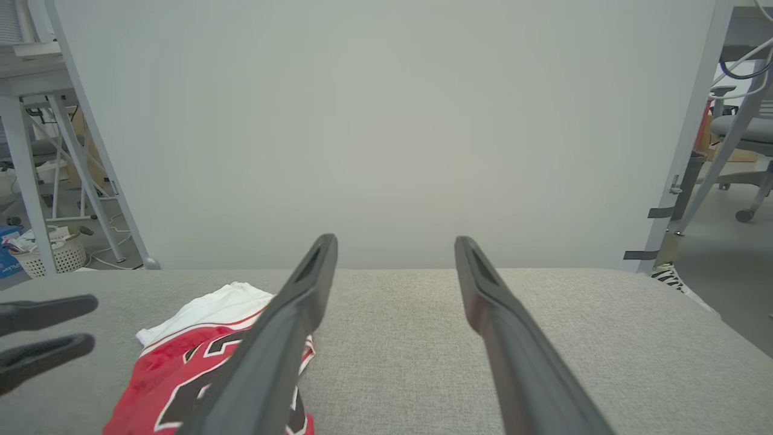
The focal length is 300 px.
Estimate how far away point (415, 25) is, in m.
0.47
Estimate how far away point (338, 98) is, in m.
0.54
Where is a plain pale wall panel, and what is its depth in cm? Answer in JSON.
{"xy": [386, 120], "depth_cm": 54.6}
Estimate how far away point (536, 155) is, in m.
0.53
